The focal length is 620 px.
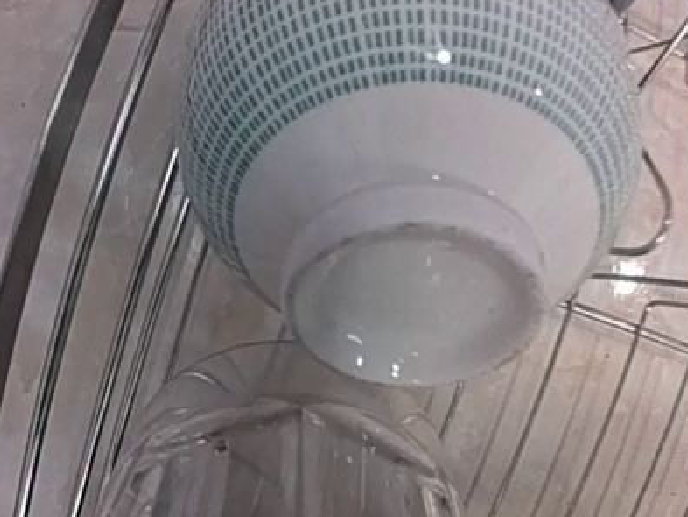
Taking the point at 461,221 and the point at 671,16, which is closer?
the point at 461,221

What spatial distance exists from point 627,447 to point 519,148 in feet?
0.615

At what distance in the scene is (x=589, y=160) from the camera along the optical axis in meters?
0.110

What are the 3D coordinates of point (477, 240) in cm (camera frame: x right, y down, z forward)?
(2.1, -0.3, 9.8)

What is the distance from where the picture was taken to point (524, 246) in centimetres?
10.3

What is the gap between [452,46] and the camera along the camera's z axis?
0.099 metres

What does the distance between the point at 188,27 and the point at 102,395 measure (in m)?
0.137

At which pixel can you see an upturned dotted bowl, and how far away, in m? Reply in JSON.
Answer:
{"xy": [405, 102], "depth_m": 0.098}

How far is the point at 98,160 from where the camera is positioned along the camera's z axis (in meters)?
0.205

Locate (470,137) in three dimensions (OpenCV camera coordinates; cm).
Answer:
(2.1, -2.0, 9.8)

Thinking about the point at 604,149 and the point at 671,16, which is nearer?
the point at 604,149

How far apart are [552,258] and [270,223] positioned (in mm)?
52

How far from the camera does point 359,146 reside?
0.324ft

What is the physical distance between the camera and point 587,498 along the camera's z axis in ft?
0.759

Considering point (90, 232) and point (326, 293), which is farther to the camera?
point (90, 232)

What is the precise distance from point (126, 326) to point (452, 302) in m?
0.139

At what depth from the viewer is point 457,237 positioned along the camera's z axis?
0.098 meters

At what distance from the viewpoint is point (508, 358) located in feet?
0.380
